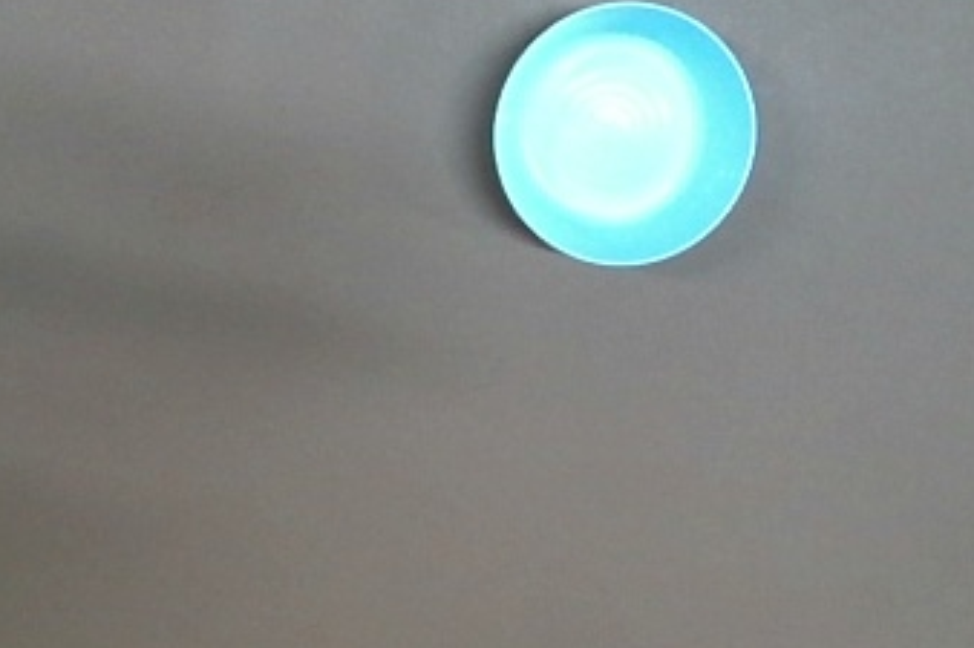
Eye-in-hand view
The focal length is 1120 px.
[request] With the gripper opened to 200 millimetres, will the blue bowl @ (626, 131) fit between the fingers?
(A) Yes (B) No
[reply] A
[request] Please tell me the depth of the blue bowl @ (626, 131) as seen from the camera.
(A) 541 millimetres (B) 273 millimetres
[reply] A
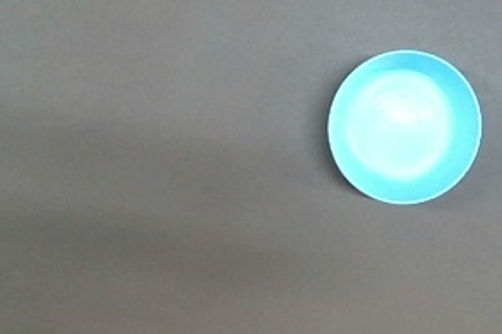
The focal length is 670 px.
[request] Please tell me the depth of the blue bowl @ (405, 125) as seen from the camera.
(A) 288 millimetres (B) 1060 millimetres (C) 553 millimetres (D) 2033 millimetres
[reply] C
